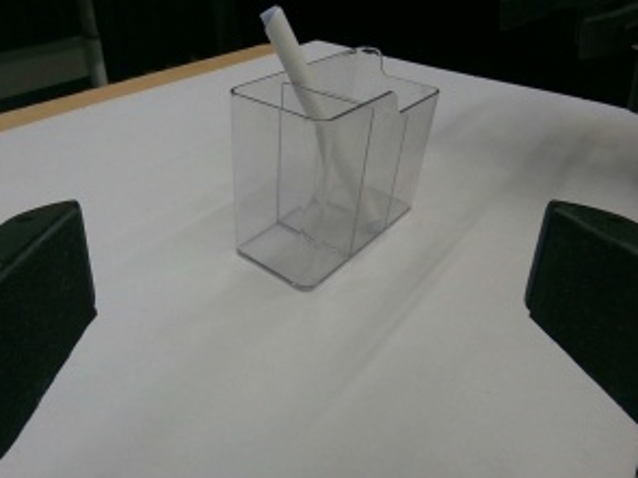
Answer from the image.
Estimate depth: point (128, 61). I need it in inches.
78.9
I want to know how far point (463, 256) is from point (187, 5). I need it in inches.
90.2
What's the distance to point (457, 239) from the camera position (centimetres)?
32.2
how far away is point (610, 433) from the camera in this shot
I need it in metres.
0.209
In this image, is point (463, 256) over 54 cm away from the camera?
no
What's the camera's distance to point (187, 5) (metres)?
2.169
